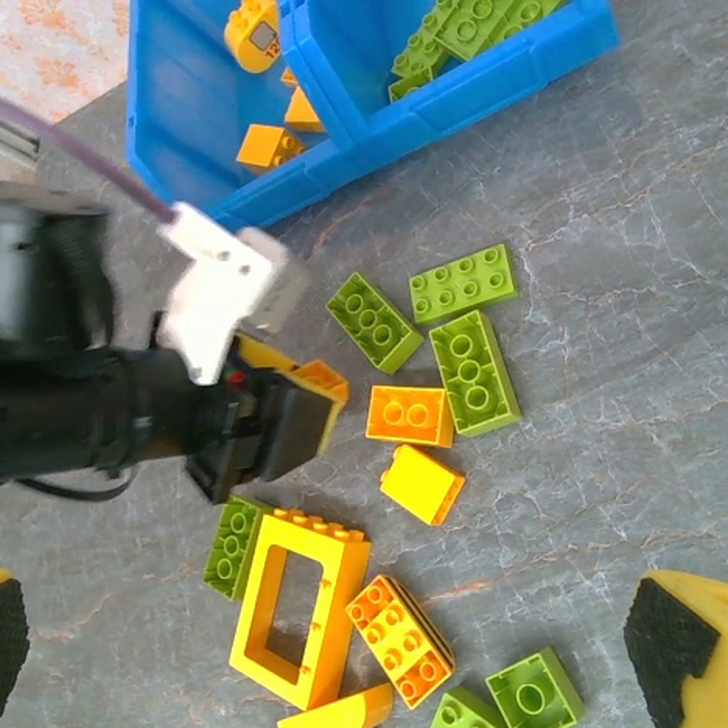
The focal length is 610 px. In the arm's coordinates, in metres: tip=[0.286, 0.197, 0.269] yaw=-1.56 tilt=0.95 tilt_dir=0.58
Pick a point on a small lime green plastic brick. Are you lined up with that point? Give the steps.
Small lime green plastic brick: at (532, 691)
Spot straight below the gripper: (644, 567)
Offset right in the image ≈ -0.054 m
Offset up in the image ≈ -0.058 m
Image right, in the arm's axes = (cos(yaw), sin(yaw)) = (cos(-1.56), sin(-1.56)) = (0.011, -1.000)
Image up, in the arm's axes = (-sin(yaw), cos(yaw)) = (1.000, 0.011)
Move = offset right * image right + offset up * image up = -0.054 * (0.011, -1.000) + (-0.058) * (1.000, 0.011) = (-0.059, 0.053) m
Goal = tip + move = (0.286, 0.197) + (-0.059, 0.053) = (0.227, 0.250) m
Length of the move = sqrt((-0.059)^2 + 0.053^2) = 0.079 m
Lined up (within 0.02 m)? 0.079 >= 0.02, so no
